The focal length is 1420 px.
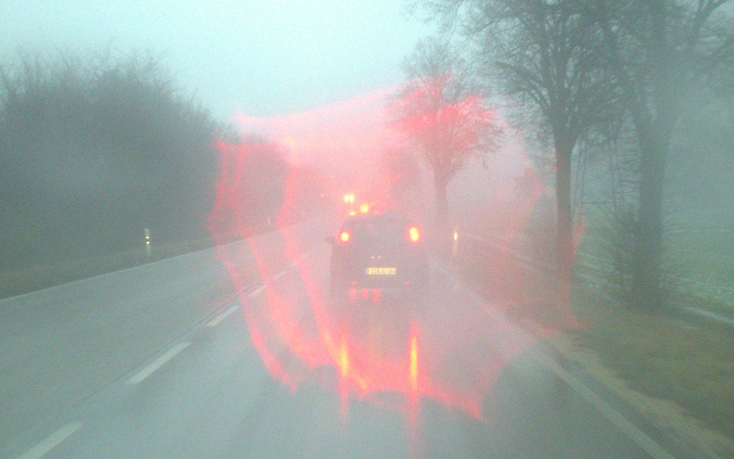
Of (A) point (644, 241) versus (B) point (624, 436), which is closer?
(B) point (624, 436)

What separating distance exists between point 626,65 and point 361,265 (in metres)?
7.79

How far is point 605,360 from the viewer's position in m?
14.6

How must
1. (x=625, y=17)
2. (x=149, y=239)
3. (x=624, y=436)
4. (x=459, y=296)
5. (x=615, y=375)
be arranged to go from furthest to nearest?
(x=149, y=239)
(x=625, y=17)
(x=459, y=296)
(x=615, y=375)
(x=624, y=436)

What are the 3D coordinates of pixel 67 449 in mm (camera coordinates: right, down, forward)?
(-1988, 1451, 9409)

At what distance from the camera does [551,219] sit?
128 ft

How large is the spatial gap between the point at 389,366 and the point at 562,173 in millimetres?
17100

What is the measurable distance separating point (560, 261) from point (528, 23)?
501 inches

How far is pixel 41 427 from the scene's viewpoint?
32.8 ft

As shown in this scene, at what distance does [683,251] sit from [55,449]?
778 inches

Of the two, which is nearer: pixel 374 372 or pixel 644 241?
pixel 374 372

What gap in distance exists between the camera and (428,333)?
22409mm

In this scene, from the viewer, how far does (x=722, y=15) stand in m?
27.5

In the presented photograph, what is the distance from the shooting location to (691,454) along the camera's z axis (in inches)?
368

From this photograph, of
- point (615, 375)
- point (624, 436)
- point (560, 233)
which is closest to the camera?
point (624, 436)

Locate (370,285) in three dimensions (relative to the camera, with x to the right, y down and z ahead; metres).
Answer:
(0.06, 0.87, 22.46)

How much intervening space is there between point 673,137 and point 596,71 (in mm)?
2215

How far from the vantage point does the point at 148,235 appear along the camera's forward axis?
1697 inches

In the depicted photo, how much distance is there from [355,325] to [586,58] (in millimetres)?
9070

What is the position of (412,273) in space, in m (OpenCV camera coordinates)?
(0.72, 0.68, 22.47)

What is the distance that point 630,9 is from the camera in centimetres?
2306

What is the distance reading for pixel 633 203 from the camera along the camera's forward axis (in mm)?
27936

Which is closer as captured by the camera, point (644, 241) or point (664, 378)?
point (664, 378)
